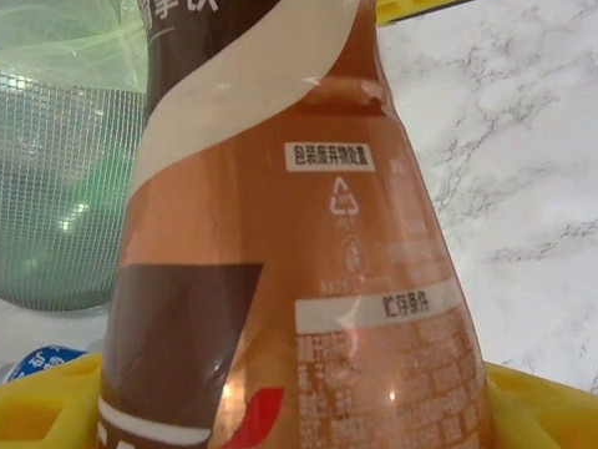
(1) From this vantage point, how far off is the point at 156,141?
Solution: 2.7 inches
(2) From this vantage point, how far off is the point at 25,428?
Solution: 2.8 inches
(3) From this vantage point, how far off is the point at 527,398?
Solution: 2.9 inches
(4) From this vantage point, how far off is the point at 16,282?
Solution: 11.5 inches
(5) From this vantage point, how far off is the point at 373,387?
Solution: 2.2 inches
